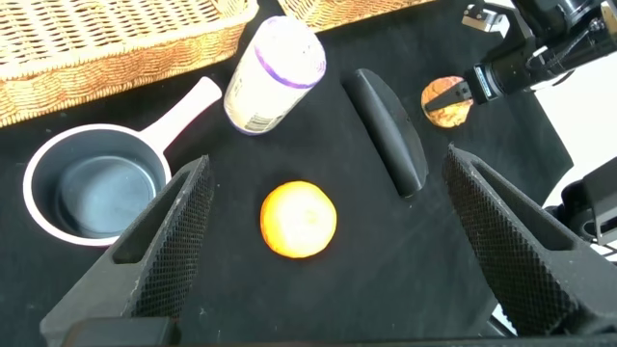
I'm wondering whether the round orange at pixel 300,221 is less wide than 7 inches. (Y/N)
Y

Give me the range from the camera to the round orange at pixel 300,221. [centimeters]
28.5

